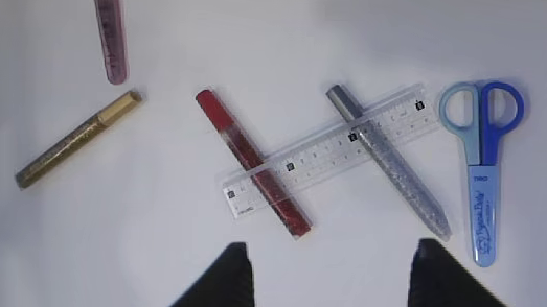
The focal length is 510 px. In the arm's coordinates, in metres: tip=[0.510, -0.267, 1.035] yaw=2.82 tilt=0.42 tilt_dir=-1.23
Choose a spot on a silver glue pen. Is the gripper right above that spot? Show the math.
Silver glue pen: at (389, 162)
Spot straight below the gripper: (413, 148)
Gap right in the picture ≈ -0.015 m
Gap up in the picture ≈ -0.008 m
Picture right, in the arm's axes = (cos(yaw), sin(yaw)) = (cos(2.82), sin(2.82)) = (-0.949, 0.316)
Picture up, in the arm's axes = (-sin(yaw), cos(yaw)) = (-0.316, -0.949)
Move = gap right × picture right + gap up × picture up = -0.015 × (-0.949, 0.316) + (-0.008) × (-0.316, -0.949) = (0.017, 0.003) m
Goal = tip + move = (0.510, -0.267) + (0.017, 0.003) = (0.527, -0.264) m
Distance to move = √(0.017² + 0.003²) = 0.017 m
Lined up (within 0.02 m)? 0.017 < 0.02, so yes
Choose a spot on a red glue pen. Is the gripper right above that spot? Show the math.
Red glue pen: at (253, 162)
Spot straight below the gripper: (413, 148)
Gap right in the picture ≈ -0.115 m
Gap up in the picture ≈ -0.012 m
Picture right, in the arm's axes = (cos(yaw), sin(yaw)) = (cos(2.82), sin(2.82)) = (-0.949, 0.316)
Picture up, in the arm's axes = (-sin(yaw), cos(yaw)) = (-0.316, -0.949)
Move = gap right × picture right + gap up × picture up = -0.115 × (-0.949, 0.316) + (-0.012) × (-0.316, -0.949) = (0.113, -0.025) m
Goal = tip + move = (0.510, -0.267) + (0.113, -0.025) = (0.623, -0.292) m
Distance to move = √(0.113² + (-0.025)²) = 0.116 m
Lined up (within 0.02 m)? 0.116 ≥ 0.02, so no
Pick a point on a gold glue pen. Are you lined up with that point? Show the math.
Gold glue pen: at (75, 138)
Spot straight below the gripper: (413, 148)
Gap right in the picture ≈ -0.266 m
Gap up in the picture ≈ 0.002 m
Picture right, in the arm's axes = (cos(yaw), sin(yaw)) = (cos(2.82), sin(2.82)) = (-0.949, 0.316)
Picture up, in the arm's axes = (-sin(yaw), cos(yaw)) = (-0.316, -0.949)
Move = gap right × picture right + gap up × picture up = -0.266 × (-0.949, 0.316) + 0.002 × (-0.316, -0.949) = (0.252, -0.086) m
Goal = tip + move = (0.510, -0.267) + (0.252, -0.086) = (0.762, -0.353) m
Distance to move = √(0.252² + (-0.086)²) = 0.266 m
Lined up (within 0.02 m)? 0.266 ≥ 0.02, so no
